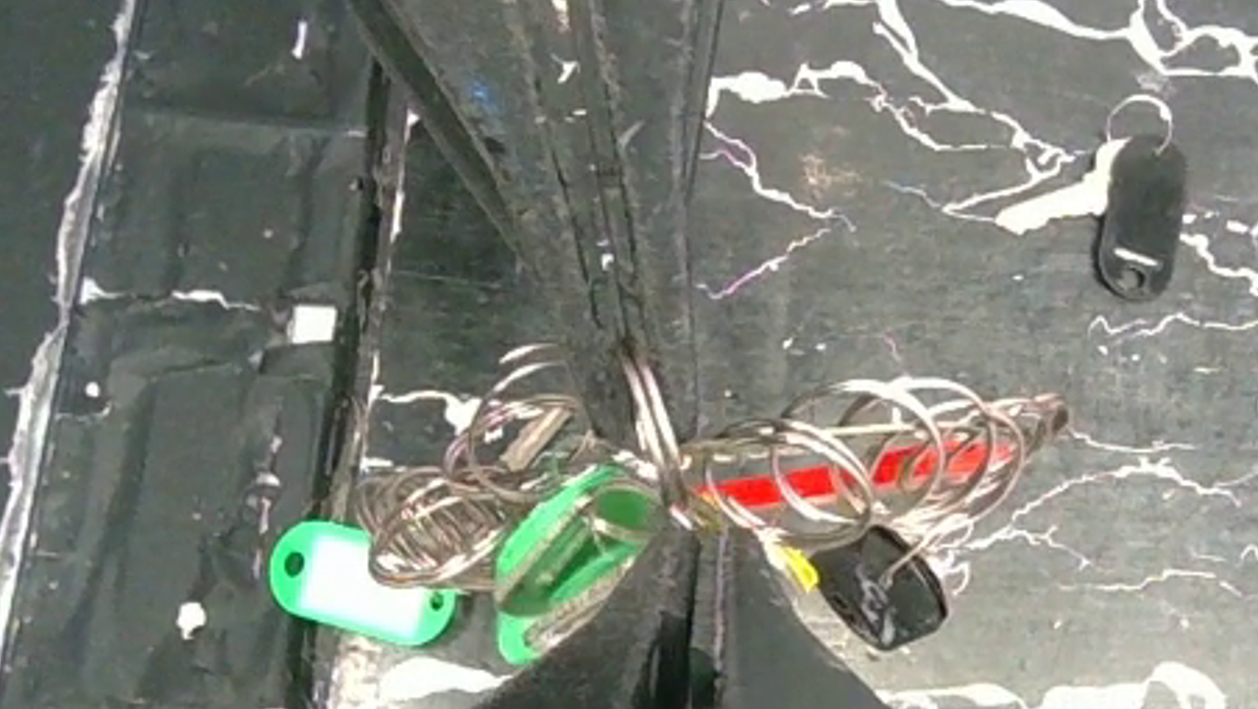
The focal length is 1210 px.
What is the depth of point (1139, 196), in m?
0.334
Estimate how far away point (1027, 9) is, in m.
0.347
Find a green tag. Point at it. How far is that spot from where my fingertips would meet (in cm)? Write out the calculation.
Where the fingertips would meet: at (696, 552), depth ≈ 14.9 cm
Green tag: at (319, 570), depth ≈ 27.6 cm
Ahead = object depth − fingertip depth = 27.6 − 14.9 = 12.7 cm
Right of the fingertips ≈ -9.3 cm
Down from the fingertips ≈ 1.9 cm
Distance = √(ahead² + right² + down²) = √(12.7² + (-9.3)² + 1.9²) = 15.9 cm
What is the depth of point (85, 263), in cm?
29.2
